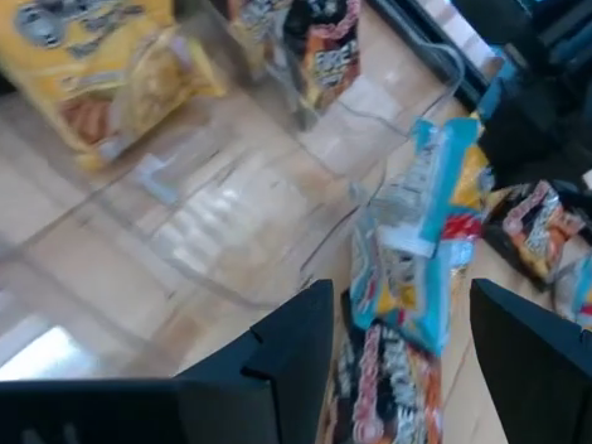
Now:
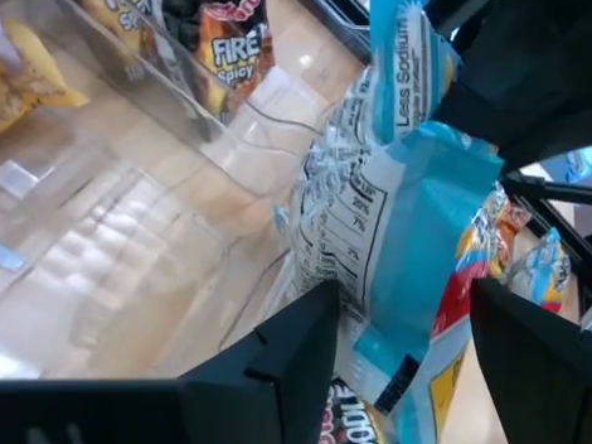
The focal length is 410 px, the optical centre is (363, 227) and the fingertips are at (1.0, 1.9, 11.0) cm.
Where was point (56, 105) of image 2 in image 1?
[205, 94]
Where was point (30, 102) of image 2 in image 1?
[191, 92]
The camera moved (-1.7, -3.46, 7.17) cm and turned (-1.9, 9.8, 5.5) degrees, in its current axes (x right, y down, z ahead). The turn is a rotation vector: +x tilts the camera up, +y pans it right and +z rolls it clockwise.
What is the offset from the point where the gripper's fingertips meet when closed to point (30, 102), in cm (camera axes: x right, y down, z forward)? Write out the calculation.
In image 1: (191, 92)
Lens distortion: small
Without the rotation = (191, 92) rotated by (1.9, -9.8, -5.5) degrees = (84, 85)
Disparity in x = 84 - 30 = 54 px
Pixels from centre = 84 - 363 = -279 px
Depth = (focal length × move right - pixels from centre × move ahead) / disparity = (410 × (-1.7) - (-279) × 7.17) / 54 = (-697 - (-2000.43)) / 54 = 1303.43 / 54 = 24.1 cm
Right of the camera ≈ -19.9 cm
Down from the camera ≈ -7.4 cm
Offset = (right, down, depth) - fingertips = (-19.9, -7.4, 24.1) - (1.0, 1.9, 11.0) = (-20.9, -9.3, 13.1) cm
Would the fingertips close on that exact spot? no
